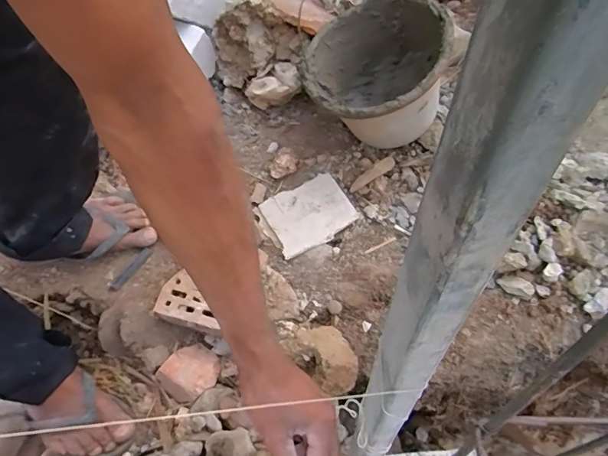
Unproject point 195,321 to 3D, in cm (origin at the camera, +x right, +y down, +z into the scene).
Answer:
(-16.2, 14.1, 65.3)

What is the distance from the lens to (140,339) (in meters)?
0.688

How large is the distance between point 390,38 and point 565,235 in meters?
0.454

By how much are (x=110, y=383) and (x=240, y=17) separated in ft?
2.143

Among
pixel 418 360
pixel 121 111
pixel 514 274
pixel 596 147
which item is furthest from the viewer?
pixel 596 147

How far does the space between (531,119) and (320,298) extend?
62.9cm

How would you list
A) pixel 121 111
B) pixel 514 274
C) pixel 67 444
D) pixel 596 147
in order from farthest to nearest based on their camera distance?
pixel 596 147, pixel 514 274, pixel 67 444, pixel 121 111

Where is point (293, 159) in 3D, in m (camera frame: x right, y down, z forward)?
(-0.019, -0.128, 0.812)

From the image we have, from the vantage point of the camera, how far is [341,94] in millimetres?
818

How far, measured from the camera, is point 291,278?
28.98 inches

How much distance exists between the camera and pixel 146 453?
0.618 meters

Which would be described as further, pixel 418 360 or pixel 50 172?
pixel 50 172

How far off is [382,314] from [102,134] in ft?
1.660

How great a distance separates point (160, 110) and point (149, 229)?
51.1cm

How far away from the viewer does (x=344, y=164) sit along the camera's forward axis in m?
0.820

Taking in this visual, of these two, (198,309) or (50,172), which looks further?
(198,309)

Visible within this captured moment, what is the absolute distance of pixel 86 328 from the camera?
74.5 centimetres

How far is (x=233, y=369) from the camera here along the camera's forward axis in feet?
2.189

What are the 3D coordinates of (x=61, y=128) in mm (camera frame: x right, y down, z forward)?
(-280, -115, 504)

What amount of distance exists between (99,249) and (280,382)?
17.71 inches

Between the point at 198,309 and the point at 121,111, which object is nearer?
the point at 121,111

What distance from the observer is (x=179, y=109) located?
0.280 metres

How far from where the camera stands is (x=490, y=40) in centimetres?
11.1
